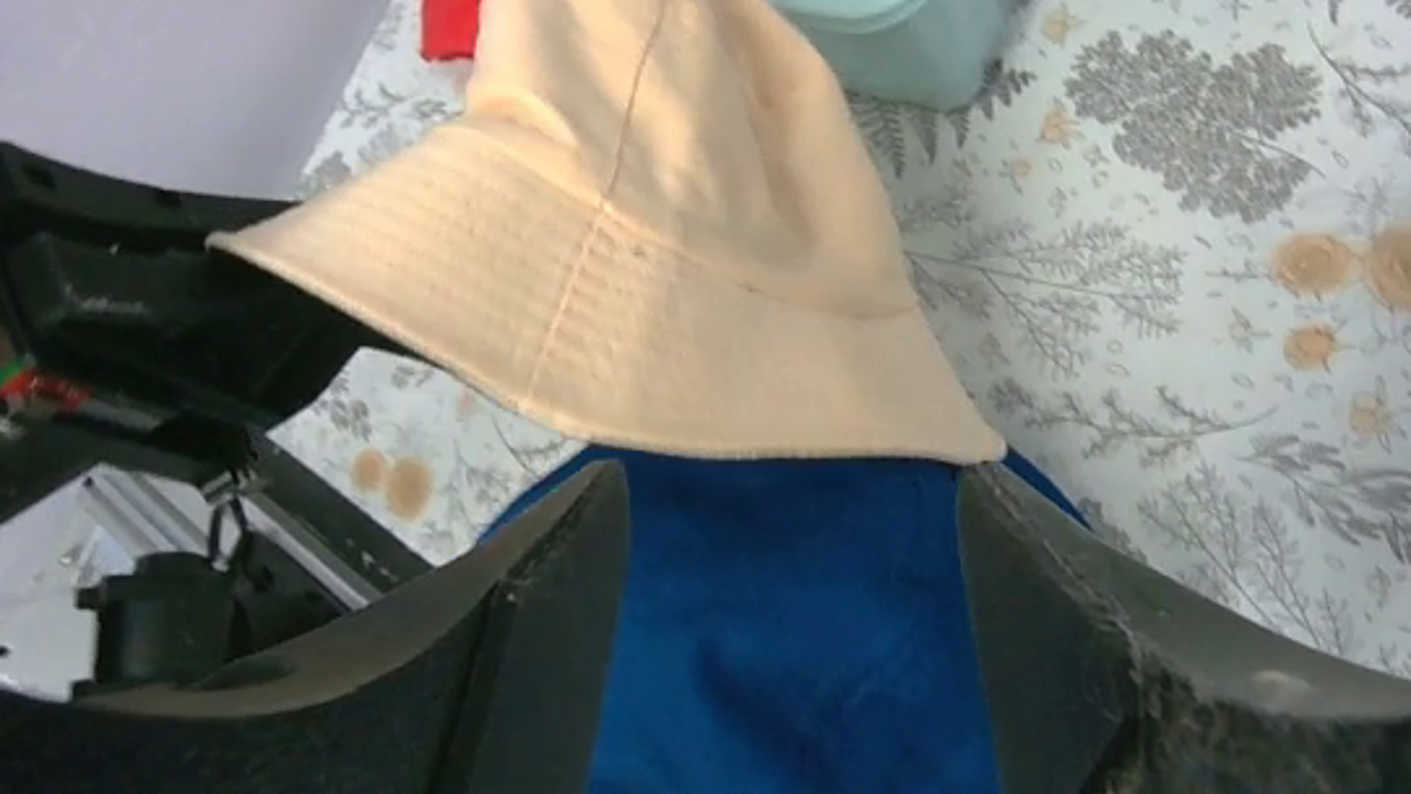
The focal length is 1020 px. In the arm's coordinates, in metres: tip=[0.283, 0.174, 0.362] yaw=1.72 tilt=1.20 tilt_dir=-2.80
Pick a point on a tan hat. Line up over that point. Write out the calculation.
Tan hat: pixel (659, 196)
Spot straight below the gripper: (1143, 578)
Offset right in the picture: about -0.070 m
Offset up in the picture: about 0.083 m
Picture right, in the arm's axes = (cos(yaw), sin(yaw)) = (cos(1.72), sin(1.72)) = (-0.149, 0.989)
Picture up, in the arm's axes = (-sin(yaw), cos(yaw)) = (-0.989, -0.149)
Move = offset right * picture right + offset up * picture up = -0.070 * (-0.149, 0.989) + 0.083 * (-0.989, -0.149) = (-0.072, -0.082) m
New position = tip + move = (0.283, 0.174) + (-0.072, -0.082) = (0.211, 0.092) m
Length of the move = sqrt((-0.072)^2 + (-0.082)^2) = 0.109 m
Lined up before the move (within 0.02 m)? 0.109 >= 0.02, so no
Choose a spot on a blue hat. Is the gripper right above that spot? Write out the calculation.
Blue hat: pixel (790, 743)
Spot straight below the gripper: (1143, 578)
Offset right in the picture: about -0.063 m
Offset up in the picture: about -0.052 m
Picture right, in the arm's axes = (cos(yaw), sin(yaw)) = (cos(1.72), sin(1.72)) = (-0.149, 0.989)
Picture up, in the arm's axes = (-sin(yaw), cos(yaw)) = (-0.989, -0.149)
Move = offset right * picture right + offset up * picture up = -0.063 * (-0.149, 0.989) + (-0.052) * (-0.989, -0.149) = (0.061, -0.055) m
New position = tip + move = (0.283, 0.174) + (0.061, -0.055) = (0.344, 0.119) m
Length of the move = sqrt(0.061^2 + (-0.055)^2) = 0.082 m
Lined up (within 0.02 m)? 0.082 >= 0.02, so no
